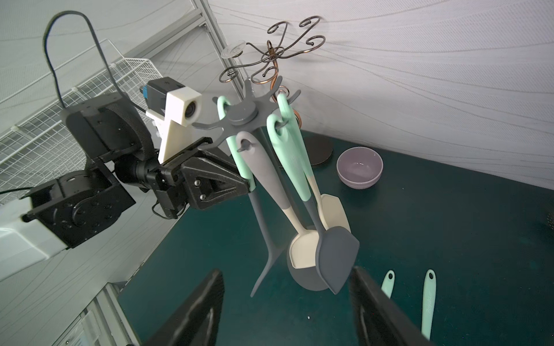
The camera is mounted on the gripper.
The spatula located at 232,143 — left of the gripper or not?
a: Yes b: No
a: Yes
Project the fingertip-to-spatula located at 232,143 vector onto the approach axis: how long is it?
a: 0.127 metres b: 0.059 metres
a: 0.127 metres
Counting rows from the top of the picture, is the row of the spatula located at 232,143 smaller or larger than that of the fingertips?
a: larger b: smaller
b: smaller
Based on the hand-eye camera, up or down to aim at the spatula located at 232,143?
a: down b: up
b: up
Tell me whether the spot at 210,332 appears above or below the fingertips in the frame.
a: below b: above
a: below
